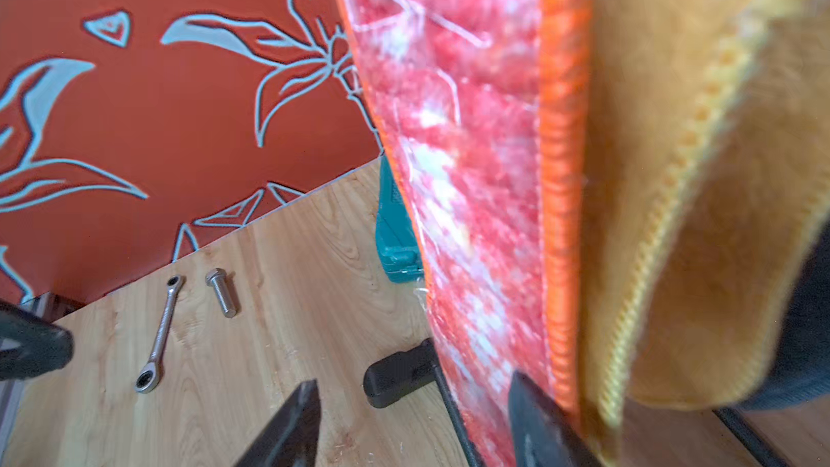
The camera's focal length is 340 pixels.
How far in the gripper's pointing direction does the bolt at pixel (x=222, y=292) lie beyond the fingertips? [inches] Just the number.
10.1
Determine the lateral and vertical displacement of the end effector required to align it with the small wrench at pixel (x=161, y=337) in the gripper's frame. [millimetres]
left by 289; down by 214
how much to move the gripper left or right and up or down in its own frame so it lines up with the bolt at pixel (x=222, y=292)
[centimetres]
left by 23.3; down by 18.6
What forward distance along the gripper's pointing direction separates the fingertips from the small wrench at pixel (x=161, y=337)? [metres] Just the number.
0.217
